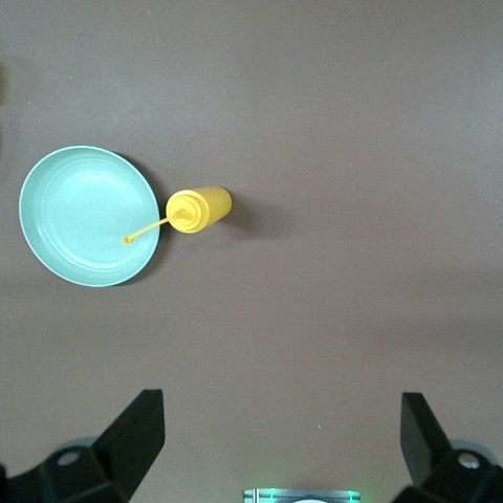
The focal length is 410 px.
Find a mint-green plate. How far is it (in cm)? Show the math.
Position in the image: (88, 215)
Endpoints: (19, 216), (159, 216)
Size in pixels = 159 − 19 = 140 px
Physical size ≈ 19.8 cm
Depth = focal length × physical size ÷ size in pixels = 410 × 19.8 ÷ 140 = 58.0 cm
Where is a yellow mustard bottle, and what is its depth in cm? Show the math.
Position in the image: (200, 208)
Endpoints: (173, 195), (178, 230)
Size in pixels = √((178 − 173)² + (230 − 195)²) = 35 px
Physical size ≈ 3.9 cm
Depth = focal length × physical size ÷ size in pixels = 410 × 3.9 ÷ 35 = 45.7 cm
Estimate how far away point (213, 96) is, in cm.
55.2
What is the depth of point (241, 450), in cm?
66.3
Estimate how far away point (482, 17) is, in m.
0.527
